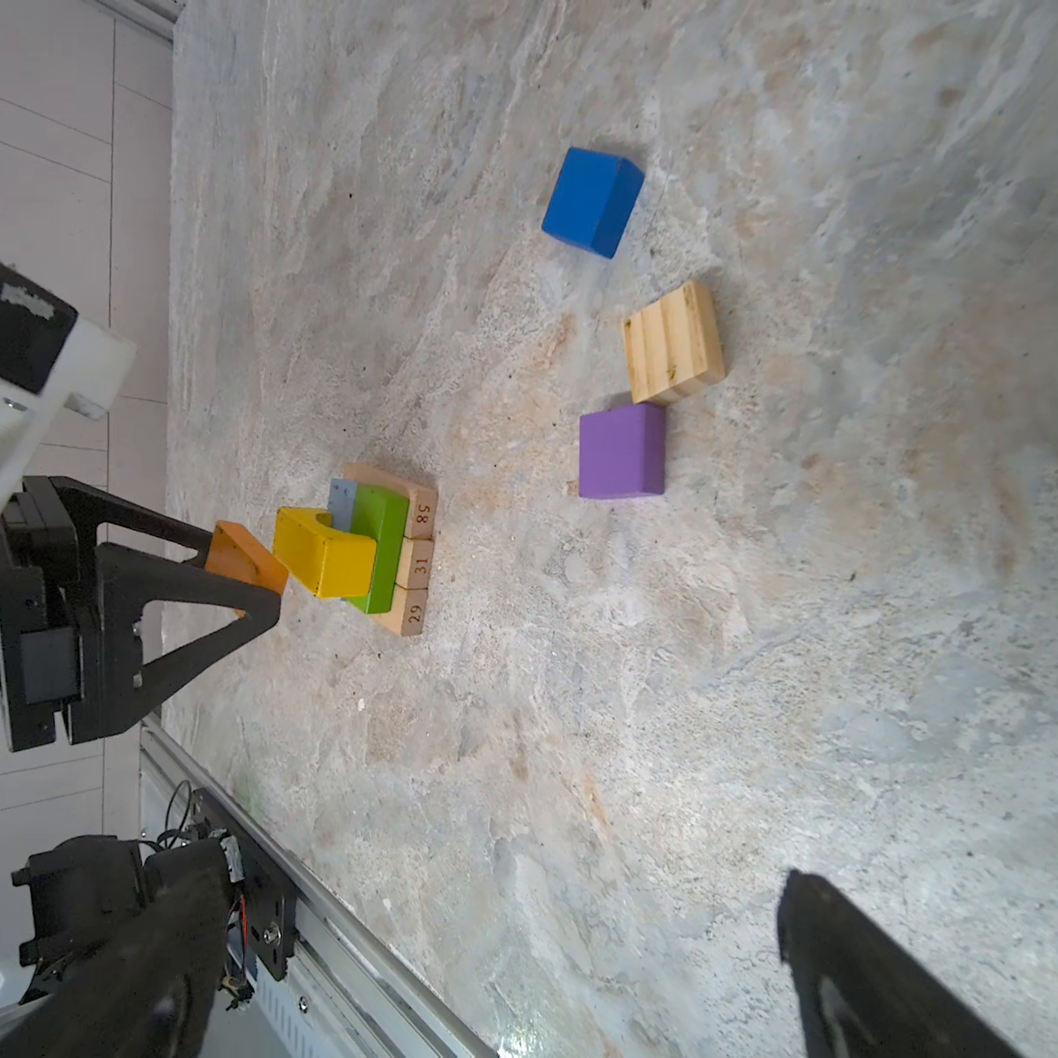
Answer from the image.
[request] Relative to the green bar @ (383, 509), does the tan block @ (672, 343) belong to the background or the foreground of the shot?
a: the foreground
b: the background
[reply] a
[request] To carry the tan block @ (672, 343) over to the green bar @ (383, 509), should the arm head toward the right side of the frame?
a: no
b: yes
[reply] a
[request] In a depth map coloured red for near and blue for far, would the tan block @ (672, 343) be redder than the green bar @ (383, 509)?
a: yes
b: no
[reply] a
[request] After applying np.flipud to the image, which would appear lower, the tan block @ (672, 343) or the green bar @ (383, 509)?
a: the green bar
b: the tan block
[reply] b
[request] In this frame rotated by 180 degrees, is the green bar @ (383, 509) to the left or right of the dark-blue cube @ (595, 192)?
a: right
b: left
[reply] a
